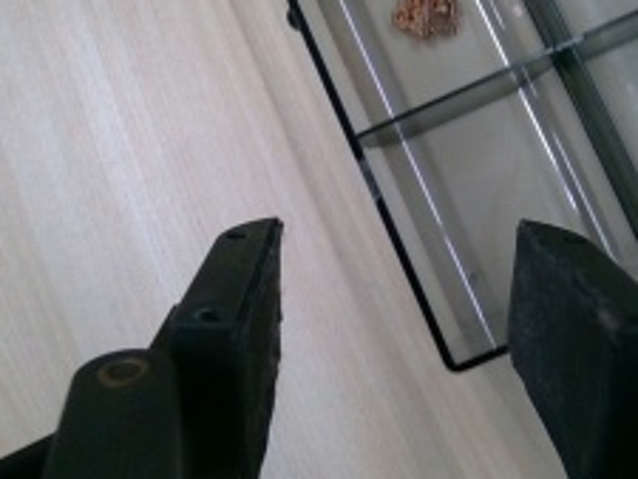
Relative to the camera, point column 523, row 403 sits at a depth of 17.7 cm.
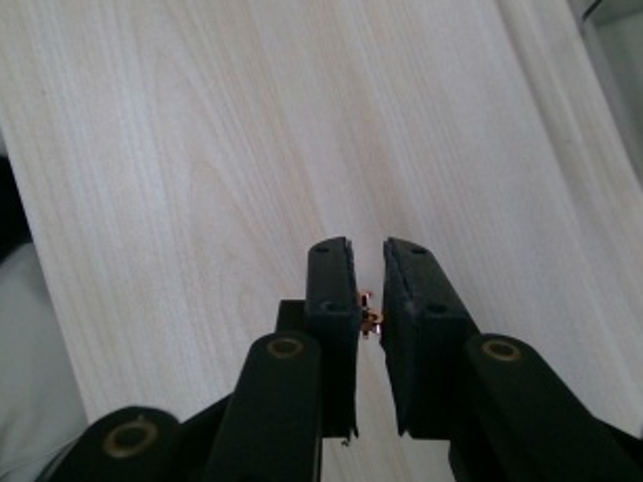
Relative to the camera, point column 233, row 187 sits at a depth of 16.9 cm.
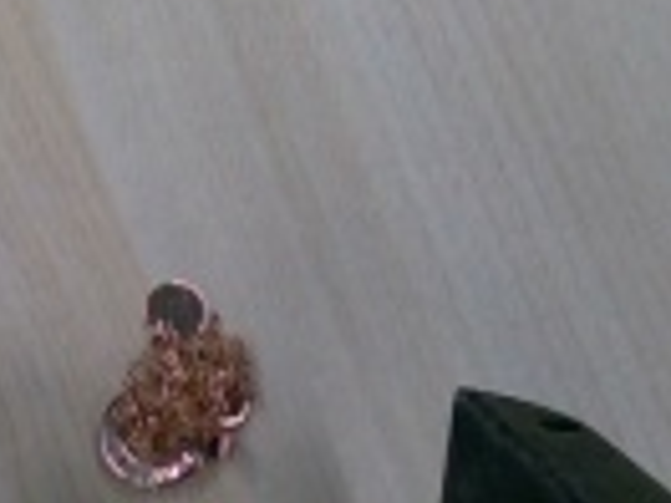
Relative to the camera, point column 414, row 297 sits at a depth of 13.3 cm.
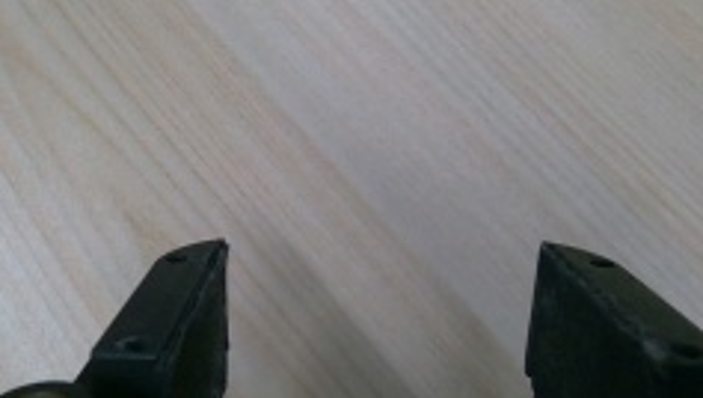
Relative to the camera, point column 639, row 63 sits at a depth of 14.0 cm.
